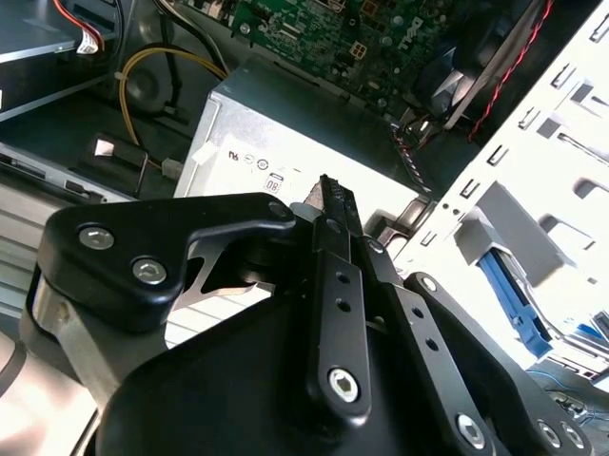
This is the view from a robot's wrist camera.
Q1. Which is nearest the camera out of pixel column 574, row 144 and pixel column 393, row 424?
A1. Pixel column 393, row 424.

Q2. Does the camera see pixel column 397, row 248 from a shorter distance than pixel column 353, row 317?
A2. No.

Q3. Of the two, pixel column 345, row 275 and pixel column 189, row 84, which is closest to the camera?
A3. Pixel column 345, row 275.

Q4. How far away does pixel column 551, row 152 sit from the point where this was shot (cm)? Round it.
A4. 36 cm.

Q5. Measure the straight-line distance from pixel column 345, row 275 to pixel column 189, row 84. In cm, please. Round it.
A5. 30 cm.

